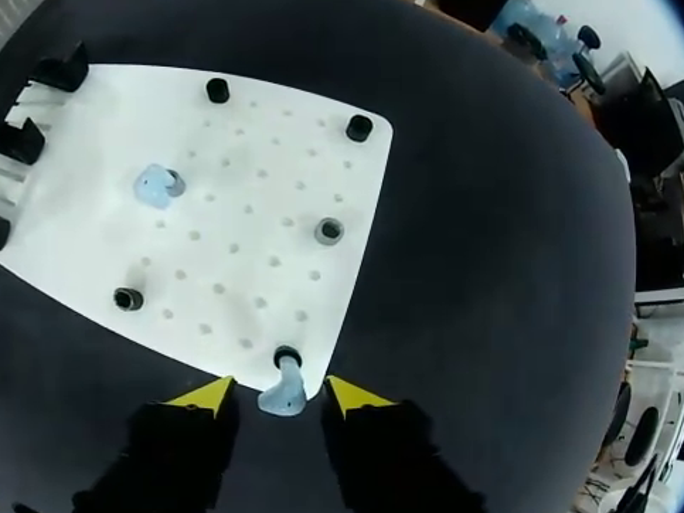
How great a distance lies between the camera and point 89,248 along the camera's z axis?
0.12 meters

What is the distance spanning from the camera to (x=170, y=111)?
138mm

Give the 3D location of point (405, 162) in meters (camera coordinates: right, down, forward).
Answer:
(0.038, -0.055, 0.167)

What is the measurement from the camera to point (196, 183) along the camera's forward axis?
0.443 ft

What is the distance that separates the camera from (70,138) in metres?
0.12

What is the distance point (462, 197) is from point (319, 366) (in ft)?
0.42

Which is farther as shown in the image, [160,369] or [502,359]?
[502,359]

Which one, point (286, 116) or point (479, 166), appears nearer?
point (286, 116)

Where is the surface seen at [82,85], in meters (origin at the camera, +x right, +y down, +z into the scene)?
(-0.174, -0.128, 0.125)

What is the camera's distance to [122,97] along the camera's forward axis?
0.13m

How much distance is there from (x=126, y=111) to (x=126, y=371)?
15.3 cm

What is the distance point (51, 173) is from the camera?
11.4 centimetres

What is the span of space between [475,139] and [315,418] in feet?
0.66

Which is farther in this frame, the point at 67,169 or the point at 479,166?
the point at 479,166

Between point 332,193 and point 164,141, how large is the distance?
9.6 cm

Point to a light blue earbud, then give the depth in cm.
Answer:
(279, 398), 9.7 cm

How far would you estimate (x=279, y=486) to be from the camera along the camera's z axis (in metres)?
0.12

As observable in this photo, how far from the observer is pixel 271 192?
0.469 feet

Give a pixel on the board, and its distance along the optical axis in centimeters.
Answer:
(268, 155), 14.6 centimeters
